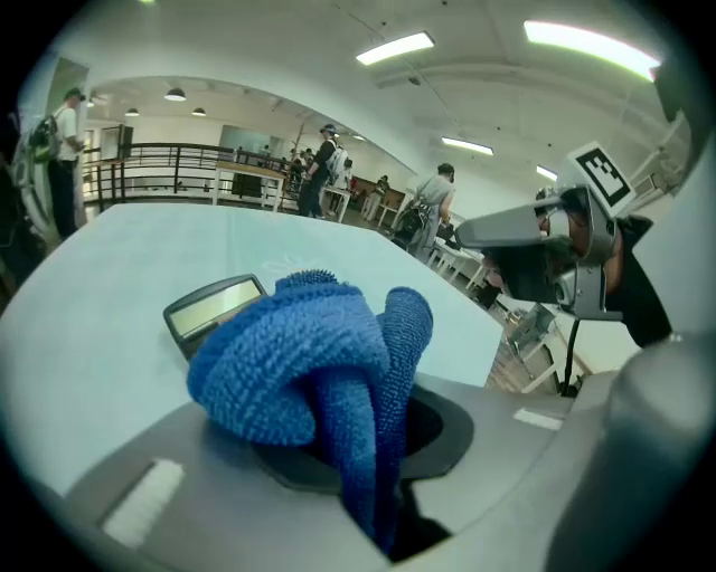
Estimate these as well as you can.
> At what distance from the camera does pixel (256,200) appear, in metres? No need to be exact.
3.0
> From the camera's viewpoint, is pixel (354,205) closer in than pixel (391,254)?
No.
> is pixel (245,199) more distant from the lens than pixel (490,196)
No.
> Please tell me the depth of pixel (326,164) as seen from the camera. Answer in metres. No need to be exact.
2.3
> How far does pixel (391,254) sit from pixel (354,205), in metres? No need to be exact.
6.3
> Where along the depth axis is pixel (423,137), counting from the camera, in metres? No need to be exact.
3.8
